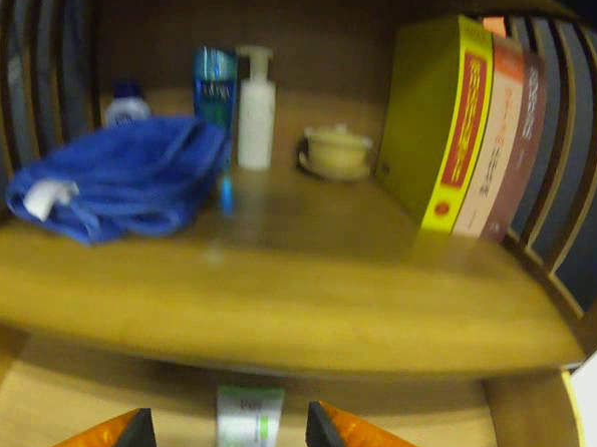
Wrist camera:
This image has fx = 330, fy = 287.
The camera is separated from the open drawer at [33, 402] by 17cm.
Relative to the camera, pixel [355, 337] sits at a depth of 19cm.
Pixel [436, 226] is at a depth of 36cm.
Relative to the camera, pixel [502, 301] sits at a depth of 25cm.
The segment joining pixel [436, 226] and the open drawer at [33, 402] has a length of 46cm.
